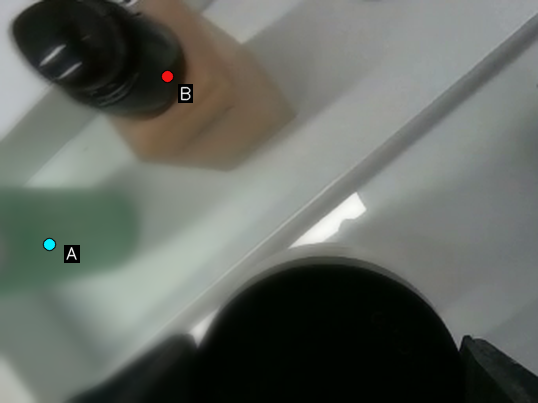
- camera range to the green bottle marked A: 171 mm
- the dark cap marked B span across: 22 mm
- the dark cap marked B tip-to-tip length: 35 mm
